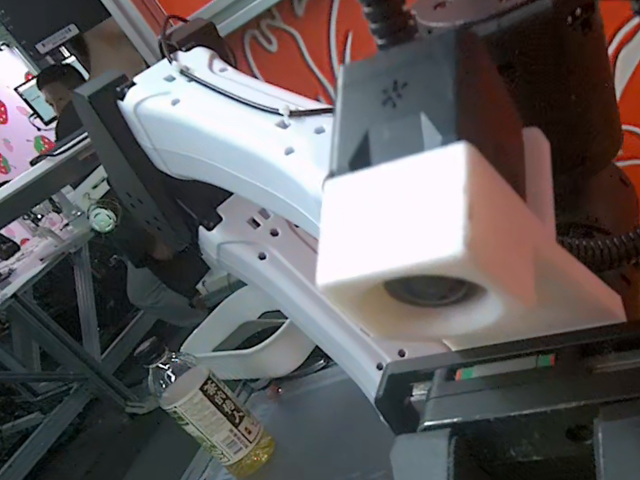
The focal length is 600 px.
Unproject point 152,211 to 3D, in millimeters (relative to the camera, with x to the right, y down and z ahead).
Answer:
(-108, -15, 493)

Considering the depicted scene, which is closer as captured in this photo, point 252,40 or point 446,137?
point 446,137

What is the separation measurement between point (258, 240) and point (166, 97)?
0.098 meters

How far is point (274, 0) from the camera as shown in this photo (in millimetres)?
682

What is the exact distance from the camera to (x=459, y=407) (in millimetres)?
151

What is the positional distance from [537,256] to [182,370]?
752 mm

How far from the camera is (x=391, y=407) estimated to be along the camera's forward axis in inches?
6.92

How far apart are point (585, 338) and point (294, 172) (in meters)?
0.237

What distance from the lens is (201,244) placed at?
485 mm

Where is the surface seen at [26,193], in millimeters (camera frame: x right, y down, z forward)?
(-337, -43, 912)

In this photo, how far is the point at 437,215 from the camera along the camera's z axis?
0.096 meters

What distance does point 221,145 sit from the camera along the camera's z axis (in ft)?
1.297

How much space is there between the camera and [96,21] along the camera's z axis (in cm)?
91.0

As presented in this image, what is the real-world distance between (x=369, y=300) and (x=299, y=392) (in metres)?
0.834

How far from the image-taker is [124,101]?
1.492 ft

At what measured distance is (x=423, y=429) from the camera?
154mm

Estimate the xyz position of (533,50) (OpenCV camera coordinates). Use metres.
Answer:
(0.059, -0.050, 0.167)

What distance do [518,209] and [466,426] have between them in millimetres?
64

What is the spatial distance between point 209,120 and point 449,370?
0.265m
